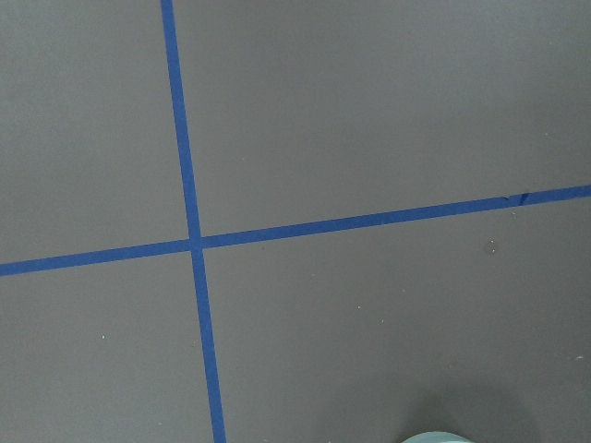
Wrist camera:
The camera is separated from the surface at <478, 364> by 37 centimetres.
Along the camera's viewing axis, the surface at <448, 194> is 37 centimetres out.
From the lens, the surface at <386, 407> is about 37 centimetres away.
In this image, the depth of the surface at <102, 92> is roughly 37 centimetres.
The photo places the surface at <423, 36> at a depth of 37 centimetres.
